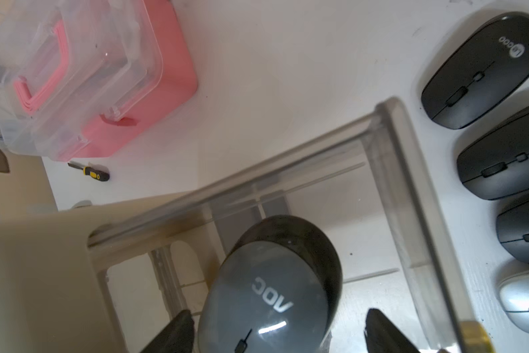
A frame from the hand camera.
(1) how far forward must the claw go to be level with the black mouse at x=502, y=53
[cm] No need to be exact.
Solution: 15
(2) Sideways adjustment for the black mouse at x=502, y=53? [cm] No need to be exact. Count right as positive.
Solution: 19
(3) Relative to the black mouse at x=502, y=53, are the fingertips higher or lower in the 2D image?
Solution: lower
